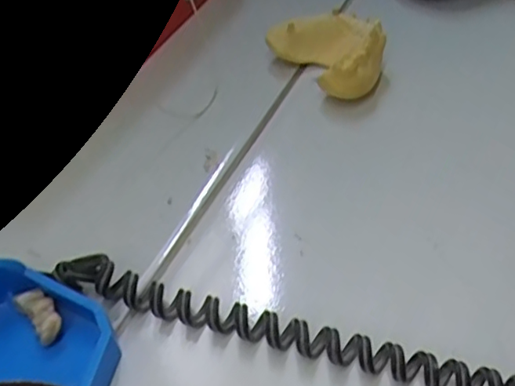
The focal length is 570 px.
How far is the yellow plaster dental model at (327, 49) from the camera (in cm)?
32.6
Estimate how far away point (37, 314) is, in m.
0.22
